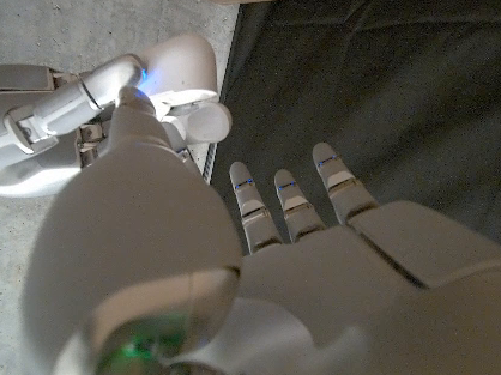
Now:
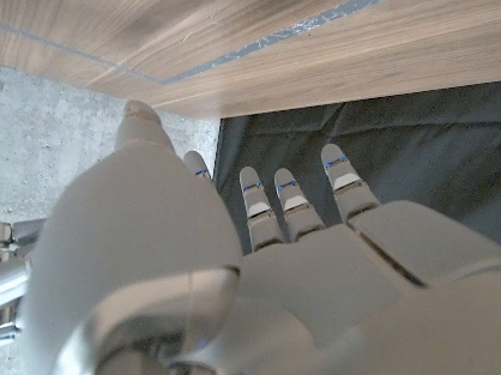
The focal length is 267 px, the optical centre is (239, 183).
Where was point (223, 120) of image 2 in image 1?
[242, 6]
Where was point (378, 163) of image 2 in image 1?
[396, 62]
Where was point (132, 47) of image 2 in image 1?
out of view
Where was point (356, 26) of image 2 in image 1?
out of view
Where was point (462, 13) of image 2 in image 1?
out of view
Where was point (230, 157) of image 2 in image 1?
[245, 53]
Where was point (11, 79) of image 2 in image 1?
out of view
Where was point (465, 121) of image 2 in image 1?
[499, 21]
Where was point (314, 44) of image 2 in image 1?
out of view
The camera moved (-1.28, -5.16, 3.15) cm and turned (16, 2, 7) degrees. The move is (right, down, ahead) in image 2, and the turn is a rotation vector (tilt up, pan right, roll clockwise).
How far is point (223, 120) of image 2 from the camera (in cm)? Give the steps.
Match in image 1: (242, 6)
Lens distortion: small, but non-square pixels can throw off triangulation
Depth ≈ 82.8 cm
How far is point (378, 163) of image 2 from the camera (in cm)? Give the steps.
Match in image 1: (396, 62)
Lens distortion: small, but non-square pixels can throw off triangulation
Depth ≈ 48.6 cm
